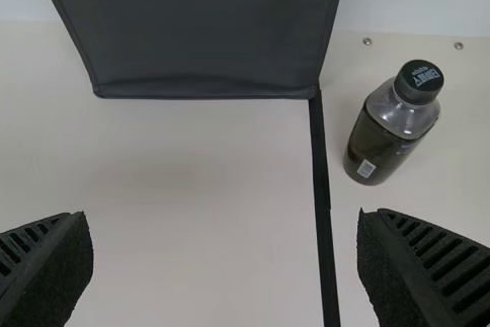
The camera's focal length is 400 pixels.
For grasp planning, which is the physically smaller object: the bottle or the black cap @ (419, 79)? -> black cap
Relative to the black cap @ (419, 79), how far left/right, up/down and forward/back is the bottle @ (399, 112), using the camera's directions? [m] Use signs: + is left and down and forward. -> [0.011, 0.025, 0.021]
